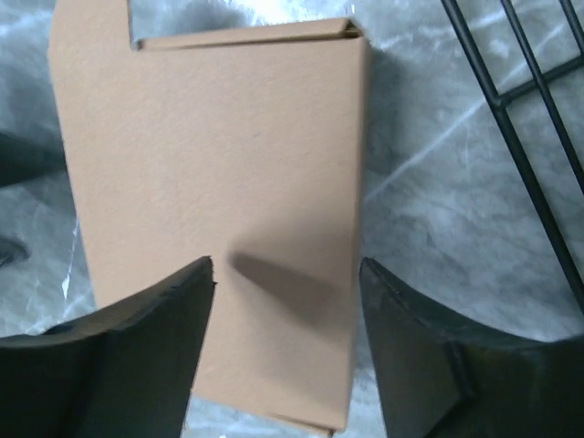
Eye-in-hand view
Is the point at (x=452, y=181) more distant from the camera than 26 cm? No
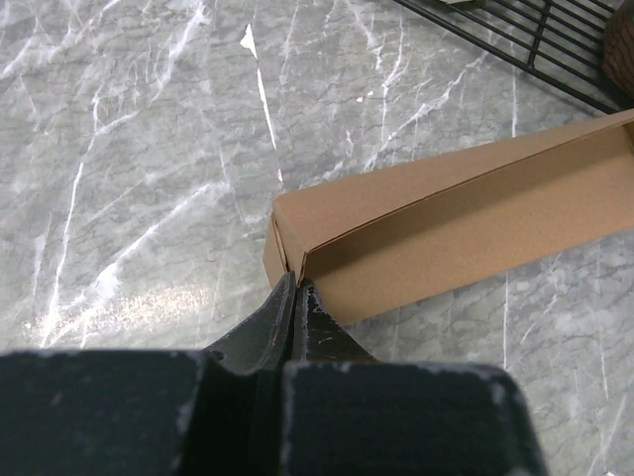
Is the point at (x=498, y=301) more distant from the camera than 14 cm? Yes
